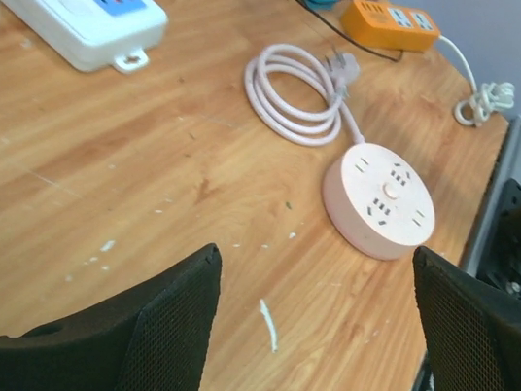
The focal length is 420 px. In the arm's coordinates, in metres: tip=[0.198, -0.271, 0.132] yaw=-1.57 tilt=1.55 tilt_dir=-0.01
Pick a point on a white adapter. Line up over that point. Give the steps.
White adapter: at (99, 21)
Where the gripper would land: (203, 351)
Offset right in the picture ≈ -0.121 m
Offset up in the picture ≈ 0.183 m
Picture right, in the arm's axes = (cos(yaw), sin(yaw)) = (cos(-1.57), sin(-1.57)) = (0.001, -1.000)
Picture up, in the arm's axes = (-sin(yaw), cos(yaw)) = (1.000, 0.001)
Move = offset right · picture right + offset up · picture up = -0.121 · (0.001, -1.000) + 0.183 · (1.000, 0.001) = (0.183, 0.121) m
Target = tip + move = (0.198, -0.271) + (0.183, 0.121) = (0.381, -0.150) m
Distance to move = √(0.183² + 0.121²) = 0.219 m
Already lined up (within 0.02 m)? 0.219 ≥ 0.02, so no
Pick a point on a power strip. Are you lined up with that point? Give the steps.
Power strip: at (383, 24)
Where the gripper would land: (203, 351)
Offset right in the picture ≈ 0.135 m
Offset up in the picture ≈ 0.416 m
Picture right, in the arm's axes = (cos(yaw), sin(yaw)) = (cos(-1.57), sin(-1.57)) = (0.001, -1.000)
Picture up, in the arm's axes = (-sin(yaw), cos(yaw)) = (1.000, 0.001)
Move = offset right · picture right + offset up · picture up = 0.135 · (0.001, -1.000) + 0.416 · (1.000, 0.001) = (0.416, -0.135) m
Target = tip + move = (0.198, -0.271) + (0.416, -0.135) = (0.614, -0.406) m
Distance to move = √(0.416² + (-0.135)²) = 0.437 m
Lined up (within 0.02 m)? 0.437 ≥ 0.02, so no
